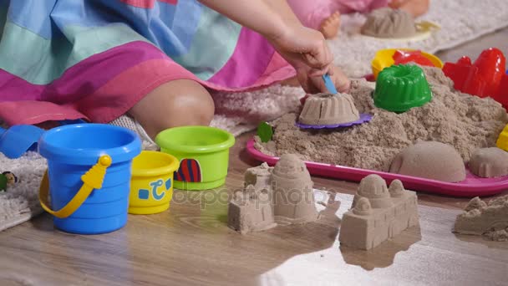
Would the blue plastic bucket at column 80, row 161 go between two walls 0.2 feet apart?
No.
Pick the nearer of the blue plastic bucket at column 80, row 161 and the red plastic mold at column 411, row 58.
The blue plastic bucket.
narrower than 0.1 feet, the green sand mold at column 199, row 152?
No.
